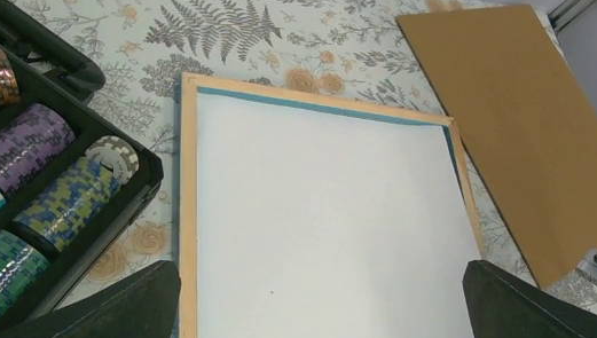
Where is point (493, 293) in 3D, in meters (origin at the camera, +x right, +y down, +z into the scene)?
(0.049, 0.032, 0.119)

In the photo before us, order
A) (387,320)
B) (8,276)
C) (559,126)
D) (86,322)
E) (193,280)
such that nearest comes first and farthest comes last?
(86,322) → (8,276) → (193,280) → (387,320) → (559,126)

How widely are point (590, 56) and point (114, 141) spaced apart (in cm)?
80.1

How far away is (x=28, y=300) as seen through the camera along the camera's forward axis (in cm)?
33.3

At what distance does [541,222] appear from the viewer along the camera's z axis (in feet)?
2.03

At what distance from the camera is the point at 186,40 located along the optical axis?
541 millimetres

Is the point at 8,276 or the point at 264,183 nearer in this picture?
the point at 8,276

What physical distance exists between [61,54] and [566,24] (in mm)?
821

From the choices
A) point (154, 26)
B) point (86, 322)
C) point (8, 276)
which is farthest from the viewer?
point (154, 26)

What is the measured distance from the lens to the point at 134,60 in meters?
0.51

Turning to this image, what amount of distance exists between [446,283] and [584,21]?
60.0 centimetres

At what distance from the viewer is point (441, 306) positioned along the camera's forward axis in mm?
510

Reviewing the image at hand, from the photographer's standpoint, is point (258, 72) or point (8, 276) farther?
point (258, 72)

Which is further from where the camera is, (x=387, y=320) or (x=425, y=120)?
(x=425, y=120)

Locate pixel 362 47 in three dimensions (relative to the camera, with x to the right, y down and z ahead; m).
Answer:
(0.083, -0.154, 0.635)

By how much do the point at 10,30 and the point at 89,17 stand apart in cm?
7.9

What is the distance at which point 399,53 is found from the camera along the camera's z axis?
0.66m

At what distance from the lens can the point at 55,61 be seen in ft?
1.49

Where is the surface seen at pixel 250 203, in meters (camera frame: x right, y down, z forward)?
(-0.046, 0.034, 0.483)

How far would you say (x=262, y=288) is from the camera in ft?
1.48

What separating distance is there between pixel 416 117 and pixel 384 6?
0.18 metres

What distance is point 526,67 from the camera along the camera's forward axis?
750mm

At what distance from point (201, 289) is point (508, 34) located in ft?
2.04
